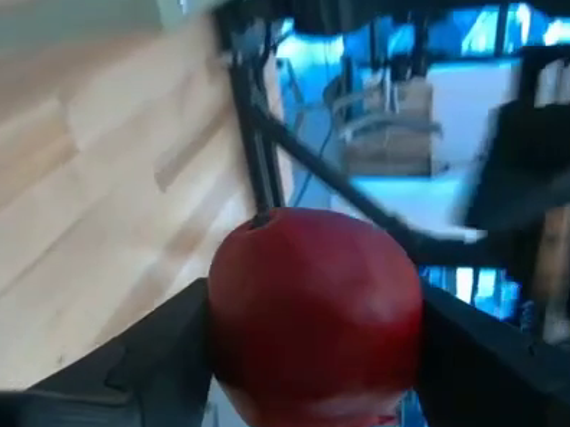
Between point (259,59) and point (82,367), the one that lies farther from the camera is point (259,59).
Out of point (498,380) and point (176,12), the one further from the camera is point (176,12).
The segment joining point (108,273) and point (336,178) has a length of 35.4 centimeters.
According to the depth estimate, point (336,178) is 64.6 centimeters from the camera.
